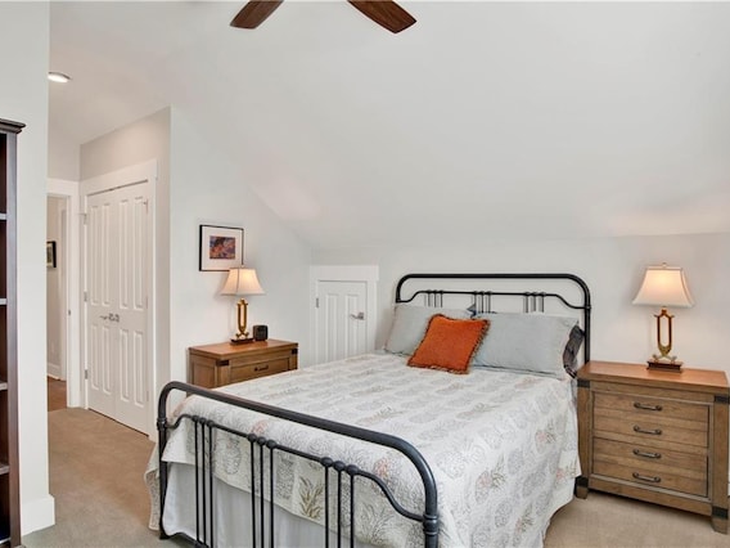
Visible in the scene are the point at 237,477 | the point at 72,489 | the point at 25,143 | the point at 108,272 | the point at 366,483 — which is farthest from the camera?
the point at 108,272

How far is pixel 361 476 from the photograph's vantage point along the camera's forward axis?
1.59 meters

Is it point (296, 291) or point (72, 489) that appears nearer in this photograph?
point (72, 489)

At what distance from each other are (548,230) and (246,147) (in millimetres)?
2315

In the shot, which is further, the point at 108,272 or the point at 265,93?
the point at 108,272

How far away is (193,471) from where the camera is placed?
2255 millimetres

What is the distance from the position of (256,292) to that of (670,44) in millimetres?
3026

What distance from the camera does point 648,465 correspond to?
266 centimetres

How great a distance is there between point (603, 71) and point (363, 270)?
2.57m

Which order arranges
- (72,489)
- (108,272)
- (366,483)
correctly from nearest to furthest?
1. (366,483)
2. (72,489)
3. (108,272)

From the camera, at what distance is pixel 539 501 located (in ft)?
7.28

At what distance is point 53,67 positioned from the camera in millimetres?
3301

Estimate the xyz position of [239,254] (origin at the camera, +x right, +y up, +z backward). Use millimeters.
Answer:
(-1037, 165, -4096)

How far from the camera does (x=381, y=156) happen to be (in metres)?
3.33

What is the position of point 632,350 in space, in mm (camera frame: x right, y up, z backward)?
(1717, -490, -3134)

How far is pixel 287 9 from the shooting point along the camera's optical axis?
98.4 inches

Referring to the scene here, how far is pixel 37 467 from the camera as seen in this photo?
249 cm

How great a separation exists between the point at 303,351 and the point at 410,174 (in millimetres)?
2200

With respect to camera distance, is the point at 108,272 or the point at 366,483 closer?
the point at 366,483

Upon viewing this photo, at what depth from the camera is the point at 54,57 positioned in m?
3.15

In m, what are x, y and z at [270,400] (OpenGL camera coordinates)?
(-0.44, -0.59, -2.32)

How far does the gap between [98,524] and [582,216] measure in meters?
3.29

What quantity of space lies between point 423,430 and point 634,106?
1.86m
